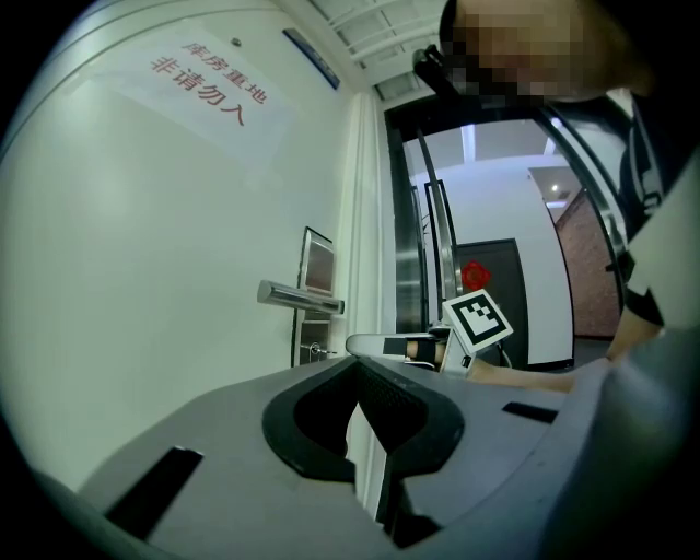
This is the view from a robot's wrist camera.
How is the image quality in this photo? It is a wide fisheye view with dark corners, a fairly soft picture and a pixelated patch near the top right.
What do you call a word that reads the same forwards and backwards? A palindrome
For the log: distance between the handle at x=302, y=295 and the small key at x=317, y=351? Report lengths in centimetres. roughly 13.1 cm
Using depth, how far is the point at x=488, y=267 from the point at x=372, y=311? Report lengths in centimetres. ~436.5 cm
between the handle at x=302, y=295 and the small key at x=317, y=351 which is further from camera The more distant is the small key.
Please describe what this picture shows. A gripper is in front of a pale door with a metal lever handle and a paper sign in red Chinese characters, while a person's arm and a device with a black-and-white square marker are on the right.
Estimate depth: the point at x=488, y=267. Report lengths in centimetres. Its depth is about 329.3 cm.
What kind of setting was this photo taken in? Indoors, at a doorway
